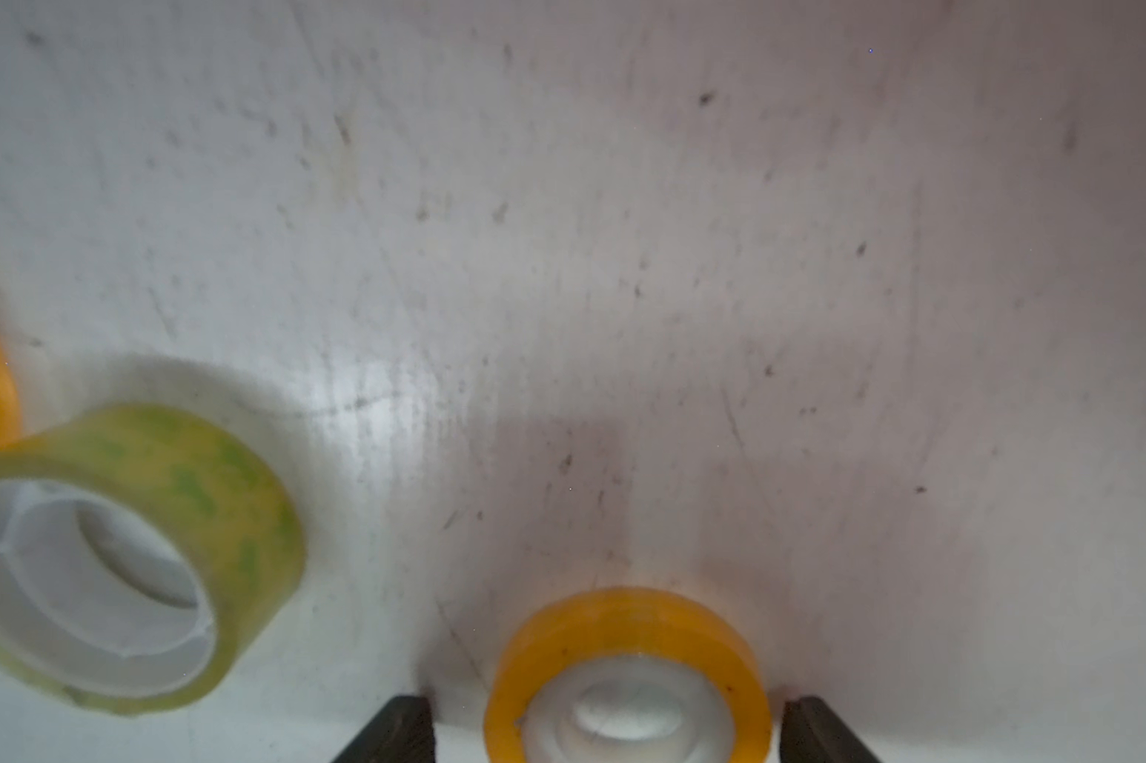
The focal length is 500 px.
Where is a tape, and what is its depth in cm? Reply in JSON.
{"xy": [118, 535], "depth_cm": 8.7}
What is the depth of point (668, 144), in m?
0.067
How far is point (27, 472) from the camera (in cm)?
6.4
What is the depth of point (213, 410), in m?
0.080
